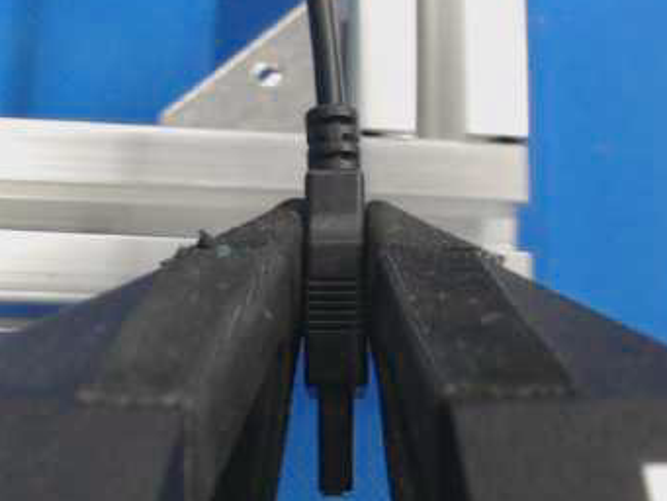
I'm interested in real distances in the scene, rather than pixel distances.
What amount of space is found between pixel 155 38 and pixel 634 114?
0.301ft

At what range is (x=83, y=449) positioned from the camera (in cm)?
7.1

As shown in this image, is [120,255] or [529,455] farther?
[120,255]

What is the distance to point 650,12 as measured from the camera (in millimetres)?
244

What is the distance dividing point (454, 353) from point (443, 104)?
0.379 ft

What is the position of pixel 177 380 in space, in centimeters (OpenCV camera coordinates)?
(-1.0, 0.8, 8.0)

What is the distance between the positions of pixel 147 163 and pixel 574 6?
0.319ft

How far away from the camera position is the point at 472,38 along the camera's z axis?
20.0cm

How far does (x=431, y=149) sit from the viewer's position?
0.194m

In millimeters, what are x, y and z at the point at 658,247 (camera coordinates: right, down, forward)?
(59, -1, 228)

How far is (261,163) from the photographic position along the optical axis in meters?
0.193

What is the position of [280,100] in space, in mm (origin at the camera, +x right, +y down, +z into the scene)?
(-9, -24, 201)

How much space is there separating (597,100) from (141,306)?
0.155 m

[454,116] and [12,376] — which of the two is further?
[454,116]

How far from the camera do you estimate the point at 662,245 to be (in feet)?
0.748

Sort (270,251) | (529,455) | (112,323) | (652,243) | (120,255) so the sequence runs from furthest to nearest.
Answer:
(652,243)
(120,255)
(270,251)
(112,323)
(529,455)

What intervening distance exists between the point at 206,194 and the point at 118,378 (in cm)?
11.4

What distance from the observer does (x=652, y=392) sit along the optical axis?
3.04 inches

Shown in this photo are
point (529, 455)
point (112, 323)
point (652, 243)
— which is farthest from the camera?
point (652, 243)

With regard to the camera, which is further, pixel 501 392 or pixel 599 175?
pixel 599 175

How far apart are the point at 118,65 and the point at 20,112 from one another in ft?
0.065

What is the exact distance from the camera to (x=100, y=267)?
18.9 centimetres

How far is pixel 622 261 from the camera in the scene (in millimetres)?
226
